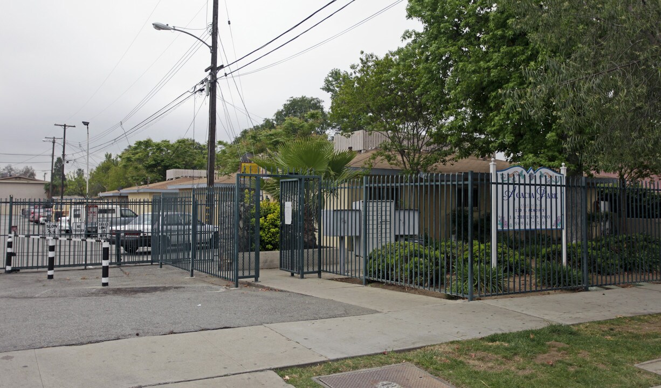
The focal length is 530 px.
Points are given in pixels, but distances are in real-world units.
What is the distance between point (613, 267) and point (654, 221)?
4.93ft

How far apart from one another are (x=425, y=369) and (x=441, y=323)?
6.61 feet

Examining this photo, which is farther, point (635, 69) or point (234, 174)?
point (234, 174)

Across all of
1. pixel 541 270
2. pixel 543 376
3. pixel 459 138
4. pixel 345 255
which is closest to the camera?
pixel 543 376

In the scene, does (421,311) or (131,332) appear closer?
(131,332)

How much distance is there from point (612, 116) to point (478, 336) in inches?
196

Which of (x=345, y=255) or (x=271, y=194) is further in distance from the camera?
(x=271, y=194)

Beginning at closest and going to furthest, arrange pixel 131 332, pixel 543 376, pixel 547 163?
1. pixel 543 376
2. pixel 131 332
3. pixel 547 163

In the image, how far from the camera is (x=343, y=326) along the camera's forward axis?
744cm

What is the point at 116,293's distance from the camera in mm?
10227

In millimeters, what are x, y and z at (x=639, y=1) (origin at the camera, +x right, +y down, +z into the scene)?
(5067, -3164, 8742)

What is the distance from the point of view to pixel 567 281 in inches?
409

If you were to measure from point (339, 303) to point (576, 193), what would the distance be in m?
5.21

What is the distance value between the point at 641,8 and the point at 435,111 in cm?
1134

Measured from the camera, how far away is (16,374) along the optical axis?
520cm

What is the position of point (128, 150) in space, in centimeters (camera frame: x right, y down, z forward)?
(-2108, -453, 5559)

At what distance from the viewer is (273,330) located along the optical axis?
23.4 feet

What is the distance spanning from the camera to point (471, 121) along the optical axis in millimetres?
17391

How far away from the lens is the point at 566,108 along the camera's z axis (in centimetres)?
988

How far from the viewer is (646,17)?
341 inches

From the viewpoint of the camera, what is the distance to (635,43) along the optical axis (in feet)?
29.1

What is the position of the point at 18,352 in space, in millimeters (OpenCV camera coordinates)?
(-3486, 1772, 5941)

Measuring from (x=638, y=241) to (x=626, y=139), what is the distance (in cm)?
359
